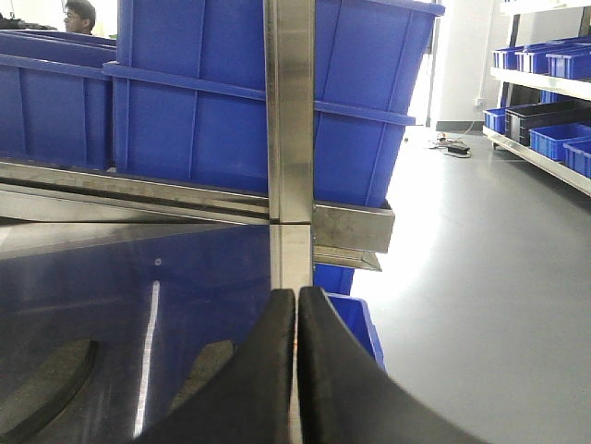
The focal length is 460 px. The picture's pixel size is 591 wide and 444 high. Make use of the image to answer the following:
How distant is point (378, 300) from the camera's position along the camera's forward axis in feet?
6.934

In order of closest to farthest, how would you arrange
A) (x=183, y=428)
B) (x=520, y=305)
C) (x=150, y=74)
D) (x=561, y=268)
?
(x=183, y=428) < (x=150, y=74) < (x=520, y=305) < (x=561, y=268)

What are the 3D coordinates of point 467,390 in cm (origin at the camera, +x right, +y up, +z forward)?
(59.6, -63.5, 159.5)

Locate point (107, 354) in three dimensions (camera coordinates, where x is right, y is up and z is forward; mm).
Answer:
(-156, -122, 382)

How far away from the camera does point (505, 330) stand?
1.909 meters

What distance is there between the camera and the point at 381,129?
0.706 metres

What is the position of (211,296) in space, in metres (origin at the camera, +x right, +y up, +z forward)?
(-0.087, -0.092, 0.470)

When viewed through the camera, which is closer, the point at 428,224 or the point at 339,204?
the point at 339,204

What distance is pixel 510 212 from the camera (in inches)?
120.95

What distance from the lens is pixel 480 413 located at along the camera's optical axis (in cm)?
149.9

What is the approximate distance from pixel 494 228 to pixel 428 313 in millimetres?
1086

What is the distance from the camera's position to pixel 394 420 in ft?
0.208

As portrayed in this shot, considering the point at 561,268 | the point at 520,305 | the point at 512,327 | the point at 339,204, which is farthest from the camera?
the point at 561,268

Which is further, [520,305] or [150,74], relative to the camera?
[520,305]

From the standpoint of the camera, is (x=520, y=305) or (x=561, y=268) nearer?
(x=520, y=305)

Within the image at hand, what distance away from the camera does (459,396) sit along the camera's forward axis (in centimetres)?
156.8

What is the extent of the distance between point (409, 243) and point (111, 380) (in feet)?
8.025

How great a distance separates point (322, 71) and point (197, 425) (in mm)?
653

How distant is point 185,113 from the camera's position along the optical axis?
2.291 ft

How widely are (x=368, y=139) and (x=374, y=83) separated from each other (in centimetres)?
8.4

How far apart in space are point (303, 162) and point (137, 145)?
0.279m

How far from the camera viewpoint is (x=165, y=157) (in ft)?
2.385

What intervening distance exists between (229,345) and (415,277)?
204.9 cm
